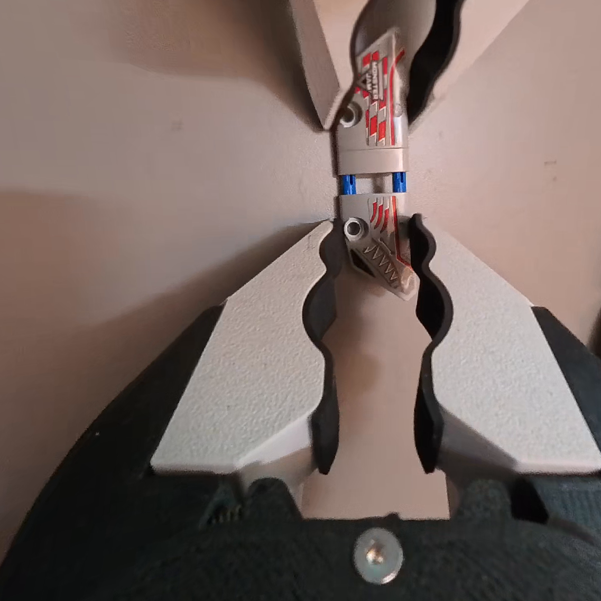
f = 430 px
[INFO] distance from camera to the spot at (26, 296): 150 mm
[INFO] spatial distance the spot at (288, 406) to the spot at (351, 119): 104 mm
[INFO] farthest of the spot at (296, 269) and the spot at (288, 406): The spot at (296, 269)
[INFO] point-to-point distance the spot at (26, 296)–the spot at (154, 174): 53 mm
